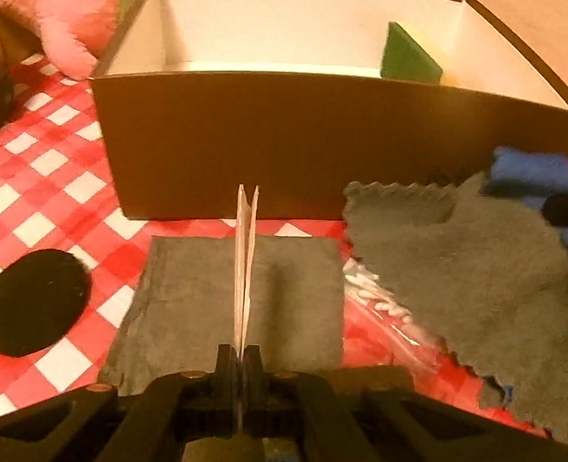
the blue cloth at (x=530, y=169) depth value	9 inches
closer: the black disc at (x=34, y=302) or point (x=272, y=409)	point (x=272, y=409)
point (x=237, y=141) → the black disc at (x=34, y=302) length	7 inches
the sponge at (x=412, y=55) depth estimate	15 inches
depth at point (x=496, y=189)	10 inches
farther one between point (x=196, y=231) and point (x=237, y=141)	point (x=196, y=231)
